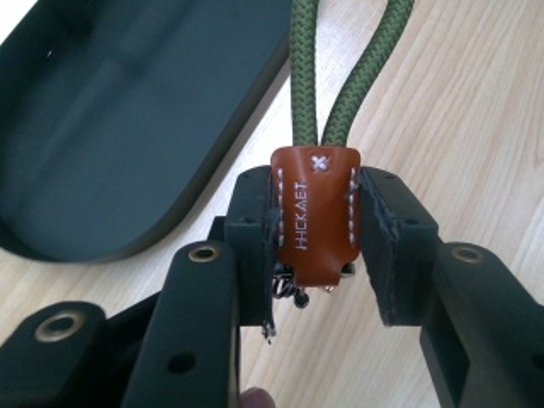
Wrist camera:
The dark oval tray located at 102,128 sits 10 in from the camera.
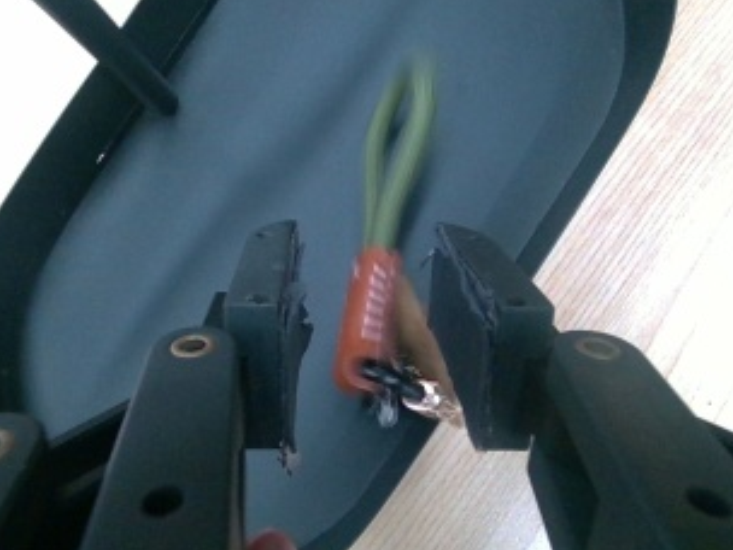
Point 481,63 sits 8 in from the camera.
